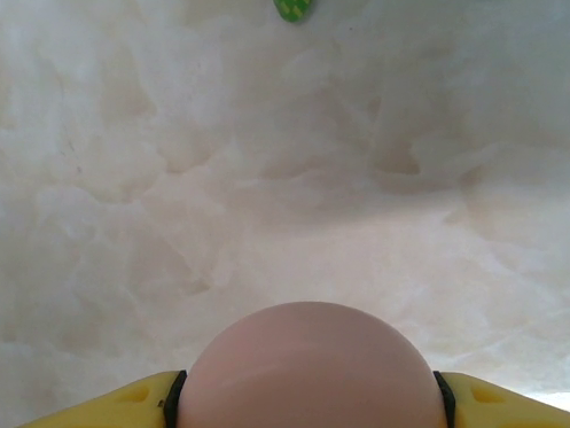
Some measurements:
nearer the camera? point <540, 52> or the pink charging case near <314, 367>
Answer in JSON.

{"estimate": "pink charging case near <314, 367>"}

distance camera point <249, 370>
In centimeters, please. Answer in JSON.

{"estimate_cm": 7.8}

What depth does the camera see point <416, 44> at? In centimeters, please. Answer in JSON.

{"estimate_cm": 12.7}

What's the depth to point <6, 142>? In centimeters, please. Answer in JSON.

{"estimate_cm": 18.8}

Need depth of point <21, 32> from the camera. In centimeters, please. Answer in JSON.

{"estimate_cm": 17.4}

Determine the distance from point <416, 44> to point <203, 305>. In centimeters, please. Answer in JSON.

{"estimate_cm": 11.6}

